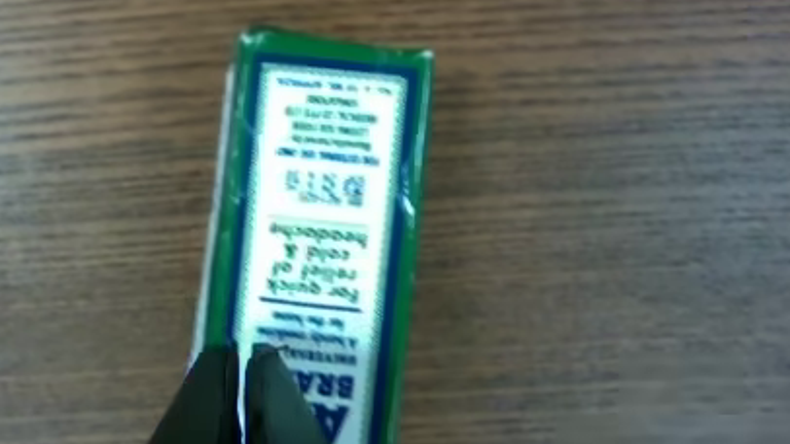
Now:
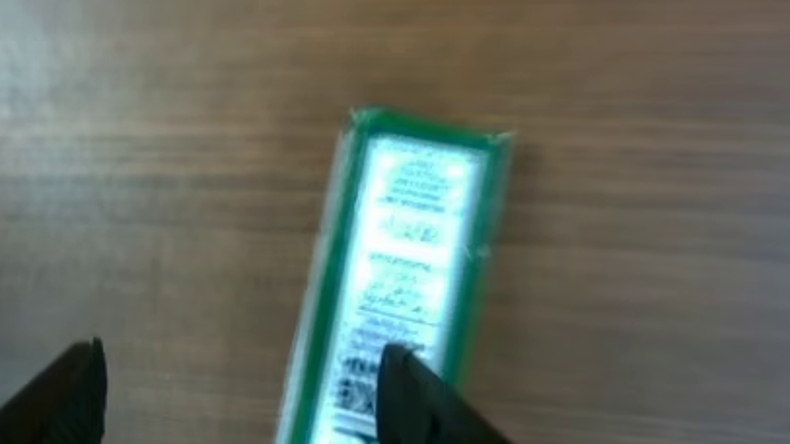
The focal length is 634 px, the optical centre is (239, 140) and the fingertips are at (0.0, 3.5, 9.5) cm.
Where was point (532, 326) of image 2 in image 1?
[479, 293]
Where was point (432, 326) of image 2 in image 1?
[360, 311]
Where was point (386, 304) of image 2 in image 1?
[297, 291]
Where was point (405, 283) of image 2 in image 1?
[322, 259]
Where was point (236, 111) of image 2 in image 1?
[88, 64]
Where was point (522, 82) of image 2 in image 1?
out of view
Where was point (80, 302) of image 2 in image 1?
out of view
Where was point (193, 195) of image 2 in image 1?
[43, 180]
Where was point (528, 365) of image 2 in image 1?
[477, 340]
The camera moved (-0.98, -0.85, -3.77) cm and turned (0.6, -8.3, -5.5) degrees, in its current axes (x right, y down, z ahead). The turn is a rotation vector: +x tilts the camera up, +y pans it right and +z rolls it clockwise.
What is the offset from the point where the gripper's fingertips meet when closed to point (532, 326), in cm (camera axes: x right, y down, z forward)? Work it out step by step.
In image 1: (479, 293)
Lens distortion: small
With the camera's turn undone = (479, 293) rotated by (-0.6, 8.3, 5.5) degrees = (574, 339)
Parallax in x = 574 - 532 = 42 px
Pixels from centre = 574 - 239 = 335 px
Depth = (focal length * move right - pixels from centre * move ahead) / parallax = (634 * (-0.98) - 335 * (-3.77)) / 42 = (-621.32 - (-1262.95)) / 42 = 641.63 / 42 = 15.3 cm
Right of the camera = (x - centre x) * depth / focal length = (532 - 239) * 15.3 / 634 = 7.1 cm
Down from the camera = (y - centre y) * depth / focal length = (326 - 140) * 15.3 / 634 = 4.5 cm
Offset = (right, down, depth) - fingertips = (7.1, 4.5, 15.3) - (0.0, 3.5, 9.5) = (7.1, 1.0, 5.8) cm
Would closing now pinch that exact spot? no
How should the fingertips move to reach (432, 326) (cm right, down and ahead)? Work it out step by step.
In image 1: (360, 311)
Lens distortion: small
With the camera's turn undone = (360, 311) rotated by (-0.6, 8.3, 5.5) degrees = (441, 341)
Parallax in y = 341 - 326 = 15 px
Pixels from centre = 341 - 140 = 201 px
Depth = (focal length * move down - pixels from centre * move ahead) / parallax = (634 * (-0.85) - 201 * (-3.77)) / 15 = (-538.9 - (-757.77)) / 15 = 218.87 / 15 = 14.6 cm
Right of the camera = (x - centre x) * depth / focal length = (432 - 239) * 14.6 / 634 = 4.4 cm
Down from the camera = (y - centre y) * depth / focal length = (326 - 140) * 14.6 / 634 = 4.3 cm
Offset = (right, down, depth) - fingertips = (4.4, 4.3, 14.6) - (0.0, 3.5, 9.5) = (4.4, 0.8, 5.1) cm
Would closing now pinch that exact spot? no
